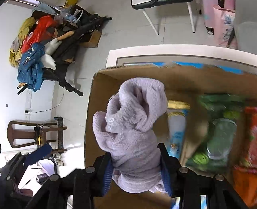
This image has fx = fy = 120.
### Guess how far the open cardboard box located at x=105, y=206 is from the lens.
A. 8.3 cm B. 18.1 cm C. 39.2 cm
B. 18.1 cm

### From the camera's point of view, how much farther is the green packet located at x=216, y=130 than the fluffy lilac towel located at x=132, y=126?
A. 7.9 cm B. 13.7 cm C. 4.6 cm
C. 4.6 cm

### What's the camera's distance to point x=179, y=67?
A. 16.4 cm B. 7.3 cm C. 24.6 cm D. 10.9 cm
D. 10.9 cm

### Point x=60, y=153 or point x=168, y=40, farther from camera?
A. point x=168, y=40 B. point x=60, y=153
B. point x=60, y=153

